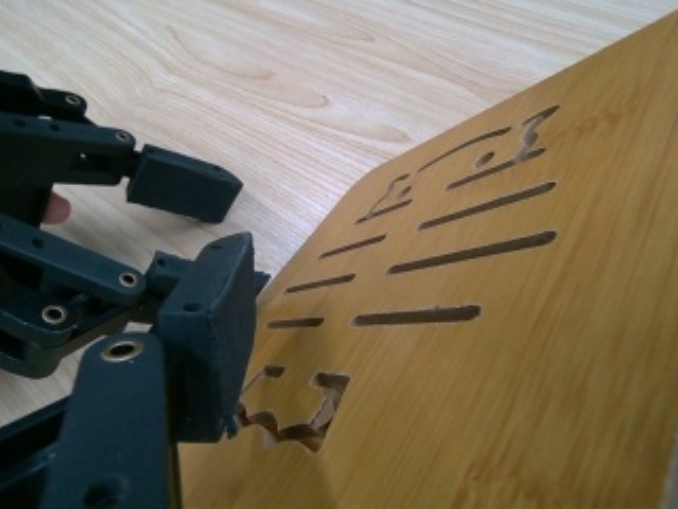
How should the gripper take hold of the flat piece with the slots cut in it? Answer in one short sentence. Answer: Grip it by its solid outer edge, away from the thin cut-out parts.
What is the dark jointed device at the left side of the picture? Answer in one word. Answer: Gripper
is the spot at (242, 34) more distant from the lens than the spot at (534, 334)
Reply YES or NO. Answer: YES
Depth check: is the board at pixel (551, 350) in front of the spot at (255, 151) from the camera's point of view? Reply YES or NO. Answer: YES
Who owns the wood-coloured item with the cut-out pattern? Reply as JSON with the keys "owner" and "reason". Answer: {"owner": null, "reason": "The photo can't show who owns it."}
